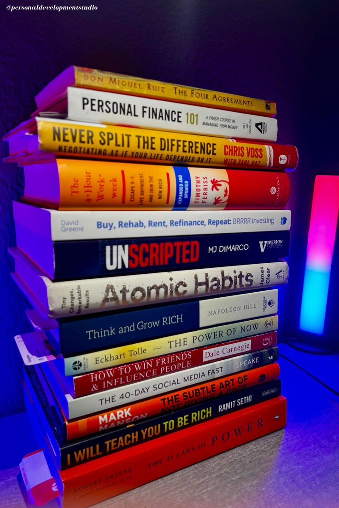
* **approx. length of the navy blue book spine located at [165, 253]:** 0.208 m
* **gripper opening for the orange book spine located at [160, 187]:** 0.035 m
* **the navy blue book spine located at [165, 253] width across:** 0.029 m
* **real length of the orange book spine located at [160, 187]:** 0.228 m
* **depth to the navy blue book spine located at [165, 253]:** 0.451 m
* **required jaw opening for the red book spine located at [171, 401]:** 0.017 m
